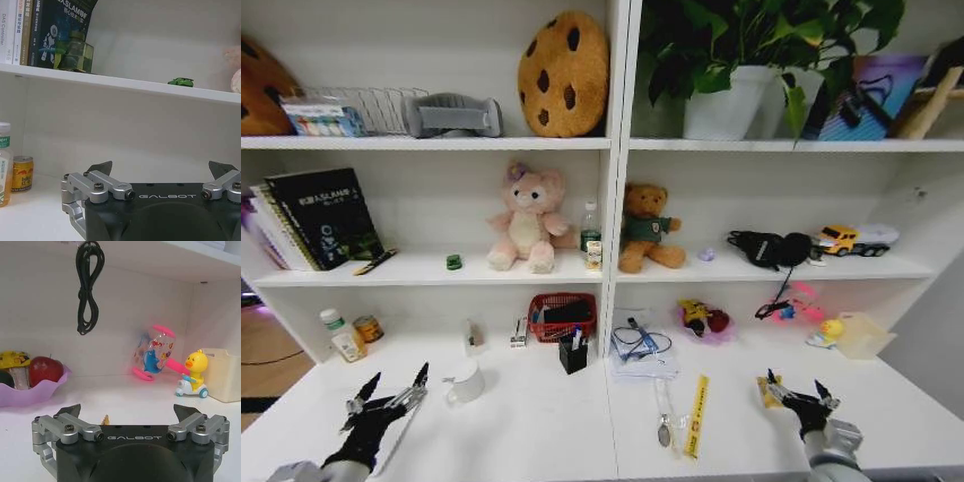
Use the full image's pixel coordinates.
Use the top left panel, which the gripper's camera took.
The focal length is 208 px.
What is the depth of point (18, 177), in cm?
56.4
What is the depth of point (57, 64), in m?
0.553
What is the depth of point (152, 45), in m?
0.639
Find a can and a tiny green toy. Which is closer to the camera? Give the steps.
Can: pixel (22, 173), depth ≈ 56.7 cm
Tiny green toy: pixel (180, 82), depth ≈ 45.2 cm
Compare the depths: 45.2 < 56.7
Closer to the camera: tiny green toy
